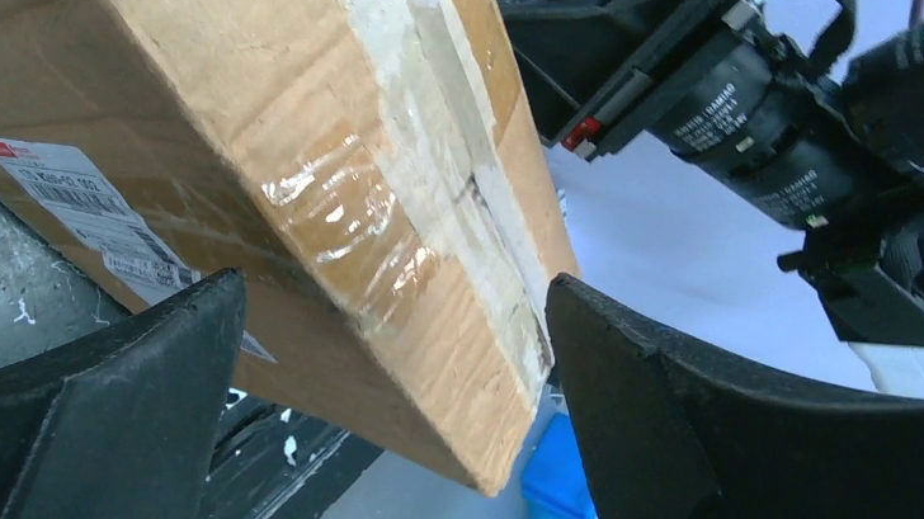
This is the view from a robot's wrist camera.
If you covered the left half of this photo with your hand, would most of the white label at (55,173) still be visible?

No

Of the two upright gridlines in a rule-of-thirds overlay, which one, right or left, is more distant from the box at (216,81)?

Right

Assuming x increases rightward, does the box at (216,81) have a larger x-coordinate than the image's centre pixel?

No

